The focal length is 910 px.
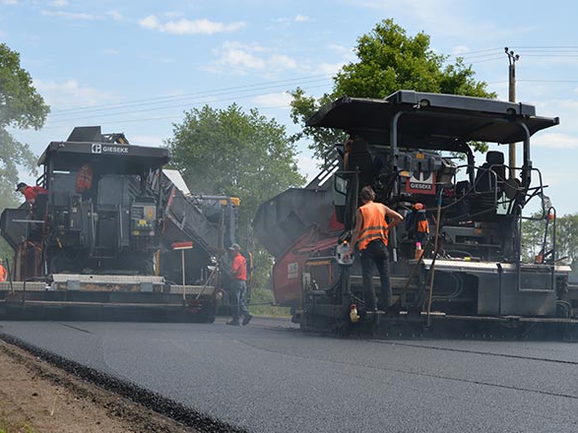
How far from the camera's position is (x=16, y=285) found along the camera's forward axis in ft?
41.6

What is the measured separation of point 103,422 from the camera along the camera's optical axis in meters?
4.43

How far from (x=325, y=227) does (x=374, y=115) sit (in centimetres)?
301

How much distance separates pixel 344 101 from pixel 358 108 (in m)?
0.27

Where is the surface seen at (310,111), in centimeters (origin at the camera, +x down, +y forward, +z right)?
(-281, 2455, 58)

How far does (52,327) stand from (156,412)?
22.8 ft

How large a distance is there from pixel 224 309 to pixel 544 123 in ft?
22.4

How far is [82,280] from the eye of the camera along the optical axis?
1295cm

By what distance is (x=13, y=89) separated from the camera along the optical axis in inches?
1651

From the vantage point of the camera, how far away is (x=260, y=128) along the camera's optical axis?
36.5 meters

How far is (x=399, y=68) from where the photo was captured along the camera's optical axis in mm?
22108

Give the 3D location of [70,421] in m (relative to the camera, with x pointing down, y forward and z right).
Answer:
(1.01, 4.48, -1.08)

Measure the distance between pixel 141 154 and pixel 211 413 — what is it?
9.88 meters

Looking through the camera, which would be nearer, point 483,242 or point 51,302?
point 483,242

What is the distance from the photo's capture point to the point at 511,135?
10187 millimetres

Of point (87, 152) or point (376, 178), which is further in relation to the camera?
point (87, 152)

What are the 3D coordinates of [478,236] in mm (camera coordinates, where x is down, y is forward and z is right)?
(213, 9724, 2000)

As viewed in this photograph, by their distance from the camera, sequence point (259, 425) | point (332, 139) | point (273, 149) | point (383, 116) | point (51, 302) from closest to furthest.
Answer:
point (259, 425) → point (383, 116) → point (51, 302) → point (332, 139) → point (273, 149)

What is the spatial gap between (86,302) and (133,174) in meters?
2.33

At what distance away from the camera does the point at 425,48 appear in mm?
22779

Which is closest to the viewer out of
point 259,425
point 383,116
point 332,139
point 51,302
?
point 259,425

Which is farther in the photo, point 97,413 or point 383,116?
point 383,116

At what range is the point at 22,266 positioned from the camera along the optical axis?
14150mm
